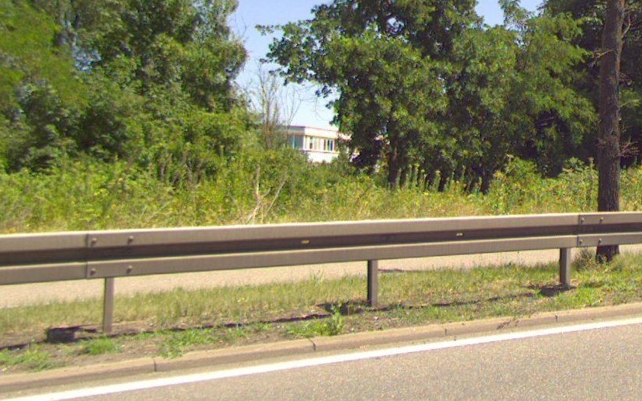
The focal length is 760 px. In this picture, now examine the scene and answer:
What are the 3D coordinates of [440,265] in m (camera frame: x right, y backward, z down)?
(1.28, -8.20, 0.68)

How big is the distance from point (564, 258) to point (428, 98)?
11956 millimetres

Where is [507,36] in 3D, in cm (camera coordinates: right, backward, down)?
(574, -2290, -487)

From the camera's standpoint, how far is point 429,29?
2275cm

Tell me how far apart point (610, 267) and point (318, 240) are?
10.7 ft

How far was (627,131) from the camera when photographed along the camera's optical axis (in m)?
24.5

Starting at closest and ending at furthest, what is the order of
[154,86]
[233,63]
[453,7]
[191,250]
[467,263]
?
1. [191,250]
2. [467,263]
3. [453,7]
4. [154,86]
5. [233,63]

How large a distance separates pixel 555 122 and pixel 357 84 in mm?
10391

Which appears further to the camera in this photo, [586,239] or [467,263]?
[467,263]

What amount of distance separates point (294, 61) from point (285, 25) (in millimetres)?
960

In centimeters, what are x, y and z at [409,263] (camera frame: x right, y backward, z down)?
(100, -858, 68)

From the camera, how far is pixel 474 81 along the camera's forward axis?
67.6 ft

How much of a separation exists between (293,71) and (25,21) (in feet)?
22.2

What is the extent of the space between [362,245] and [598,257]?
3.19 m

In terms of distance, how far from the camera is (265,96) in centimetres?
4026

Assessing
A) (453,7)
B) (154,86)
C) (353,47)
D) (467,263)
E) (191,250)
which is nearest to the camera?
(191,250)

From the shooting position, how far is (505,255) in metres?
9.01

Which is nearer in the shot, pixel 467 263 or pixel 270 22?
pixel 467 263

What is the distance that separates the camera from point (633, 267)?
24.8ft

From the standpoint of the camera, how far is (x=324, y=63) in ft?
62.6

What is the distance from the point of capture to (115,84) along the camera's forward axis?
2168cm

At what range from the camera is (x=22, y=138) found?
22.2 meters

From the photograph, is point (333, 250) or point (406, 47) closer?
point (333, 250)
